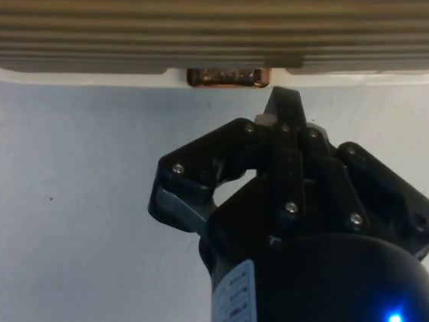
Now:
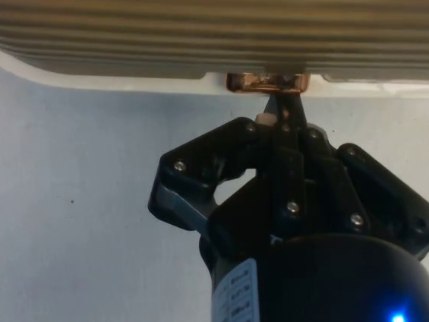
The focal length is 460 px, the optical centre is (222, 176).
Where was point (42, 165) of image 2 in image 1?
[14, 165]
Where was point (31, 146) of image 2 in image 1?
[2, 146]
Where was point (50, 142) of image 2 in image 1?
[21, 141]
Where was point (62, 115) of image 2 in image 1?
[32, 113]
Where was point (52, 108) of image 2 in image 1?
[21, 106]
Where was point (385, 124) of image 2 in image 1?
[366, 112]
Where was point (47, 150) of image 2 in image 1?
[19, 150]
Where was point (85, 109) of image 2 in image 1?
[55, 106]
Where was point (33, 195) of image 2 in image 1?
[7, 197]
